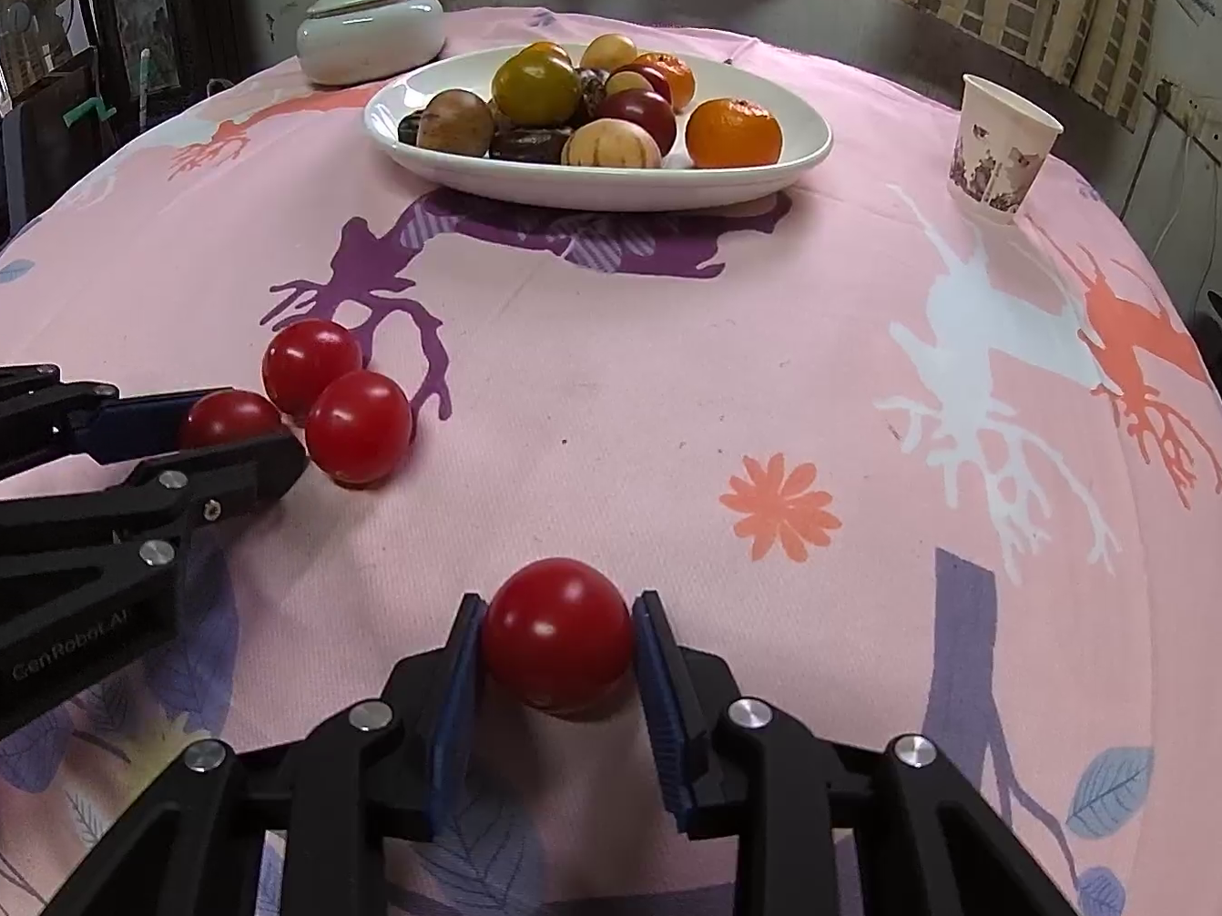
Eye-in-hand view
**Question:** how wide would u say the red tomato at (559, 627) is
Measure in millimeters. Number only.
**Answer:** 30

**Question:** Which is closer to the camera if you compare the red tomato at (559, 627) and the white plate?
**Answer:** red tomato

